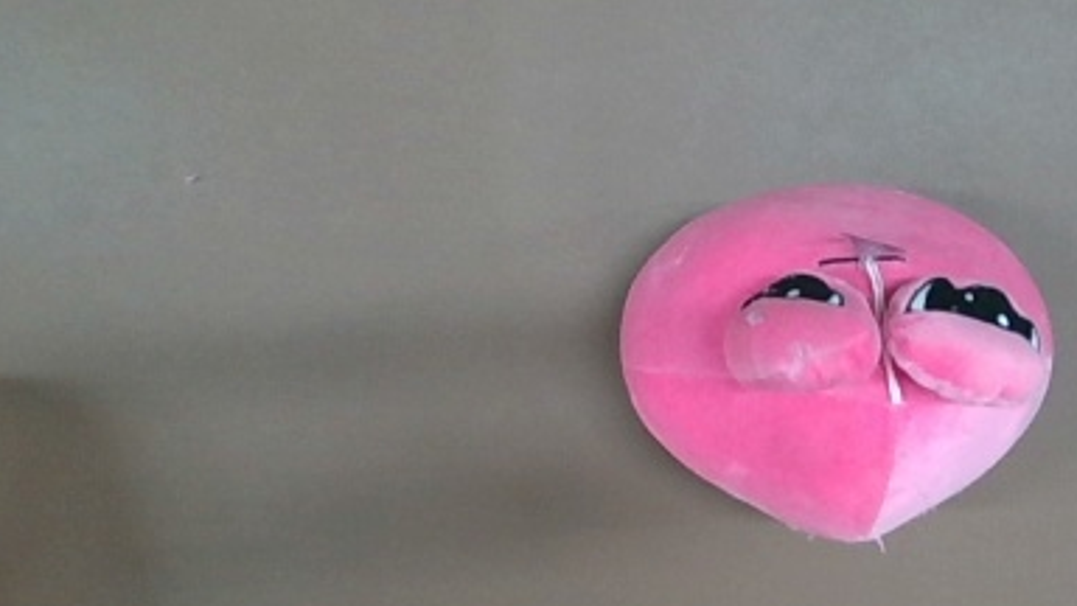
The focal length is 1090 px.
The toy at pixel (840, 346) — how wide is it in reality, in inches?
about 7 inches
